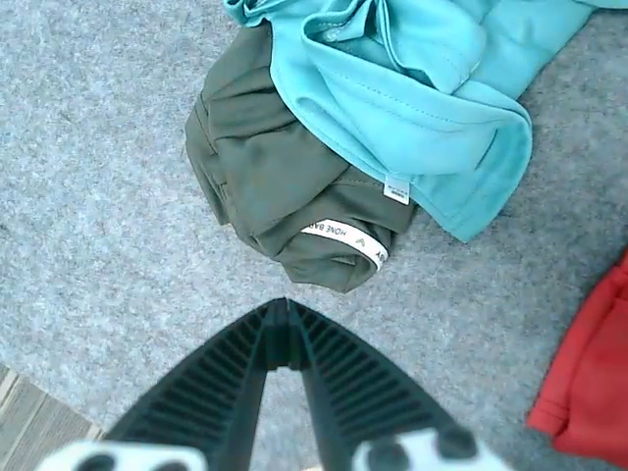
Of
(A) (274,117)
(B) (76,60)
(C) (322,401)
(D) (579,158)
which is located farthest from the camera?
(B) (76,60)

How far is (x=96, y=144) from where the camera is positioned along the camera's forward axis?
10.87 inches

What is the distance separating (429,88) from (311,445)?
0.215m

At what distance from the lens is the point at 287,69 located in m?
0.212

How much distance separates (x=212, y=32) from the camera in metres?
0.265

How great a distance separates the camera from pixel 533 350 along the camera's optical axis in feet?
0.844

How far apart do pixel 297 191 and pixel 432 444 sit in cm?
16.8

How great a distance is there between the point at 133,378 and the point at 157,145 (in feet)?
0.484

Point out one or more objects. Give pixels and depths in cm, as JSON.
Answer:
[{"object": "olive shirt", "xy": [285, 186], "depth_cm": 23.0}]

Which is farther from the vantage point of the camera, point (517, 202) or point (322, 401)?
point (517, 202)

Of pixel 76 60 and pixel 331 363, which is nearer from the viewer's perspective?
pixel 331 363

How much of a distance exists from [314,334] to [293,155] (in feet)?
0.426

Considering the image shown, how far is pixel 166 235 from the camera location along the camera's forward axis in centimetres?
27.6

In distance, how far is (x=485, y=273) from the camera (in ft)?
0.844

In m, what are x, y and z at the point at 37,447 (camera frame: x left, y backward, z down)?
(0.666, -1.069, 0.511)

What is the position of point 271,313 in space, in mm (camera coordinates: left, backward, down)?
(12, -124, 21)

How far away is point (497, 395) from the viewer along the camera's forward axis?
0.259 m

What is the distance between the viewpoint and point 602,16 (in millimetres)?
242
